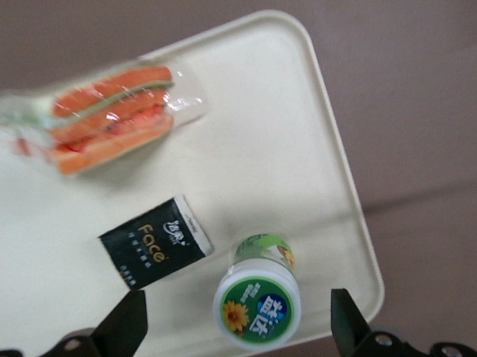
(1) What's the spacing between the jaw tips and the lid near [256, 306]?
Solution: The lid near [256, 306] is located 3.7 centimeters from the end effector's fingertips.
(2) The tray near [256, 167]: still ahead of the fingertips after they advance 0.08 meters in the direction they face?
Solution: Yes.
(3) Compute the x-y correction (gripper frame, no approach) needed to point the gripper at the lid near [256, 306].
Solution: The alignment correction needed for the lid near [256, 306] in the tool frame is 0.7 centimeters to the right and 2.3 centimeters down.
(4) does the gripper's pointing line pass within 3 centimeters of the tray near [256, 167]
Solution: No.
